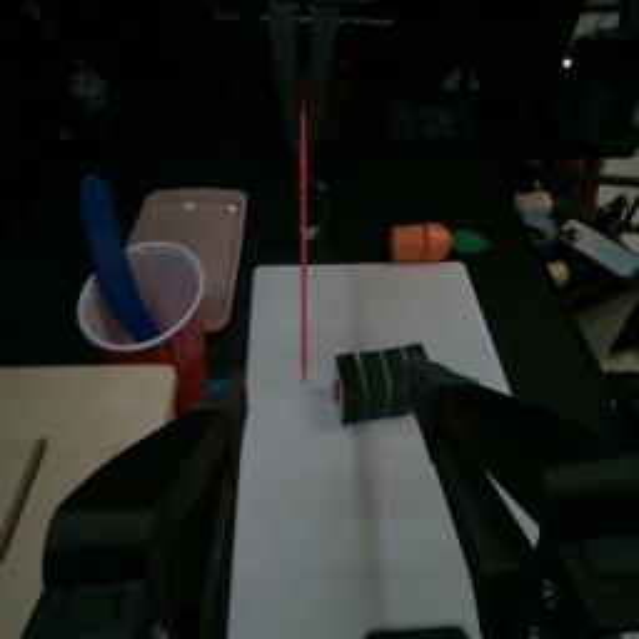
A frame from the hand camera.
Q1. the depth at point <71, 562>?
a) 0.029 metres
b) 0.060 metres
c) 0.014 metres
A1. b) 0.060 metres

